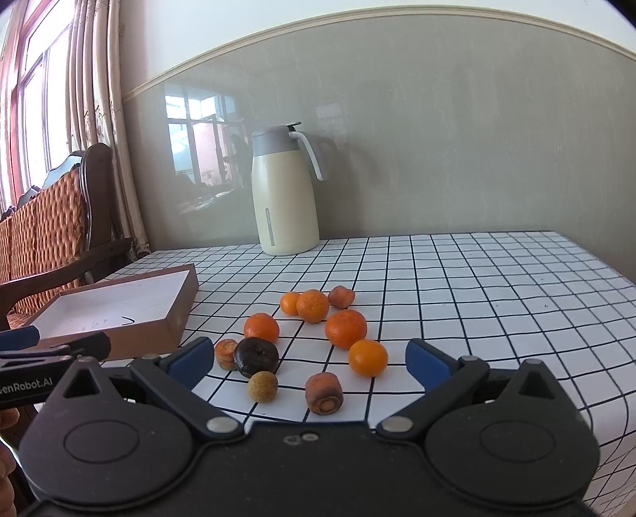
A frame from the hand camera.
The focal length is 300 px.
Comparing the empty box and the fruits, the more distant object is the empty box.
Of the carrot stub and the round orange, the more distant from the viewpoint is the round orange.
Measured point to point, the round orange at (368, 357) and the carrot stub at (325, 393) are 2 inches apart.
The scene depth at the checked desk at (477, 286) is 15 inches.
